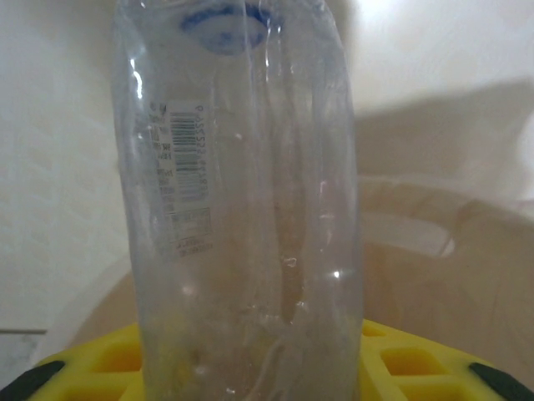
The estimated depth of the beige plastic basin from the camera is 21 cm.
